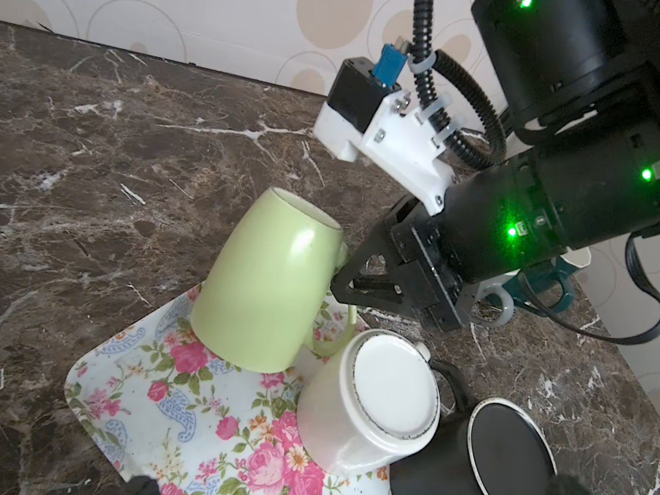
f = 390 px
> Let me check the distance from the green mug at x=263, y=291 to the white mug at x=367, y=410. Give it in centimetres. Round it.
10 centimetres
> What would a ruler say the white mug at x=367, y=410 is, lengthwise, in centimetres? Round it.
Roughly 11 centimetres at its longest.
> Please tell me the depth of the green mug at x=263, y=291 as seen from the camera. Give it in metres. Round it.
It's 0.25 metres away.
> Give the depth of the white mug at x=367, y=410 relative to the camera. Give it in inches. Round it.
It's roughly 10 inches from the lens.
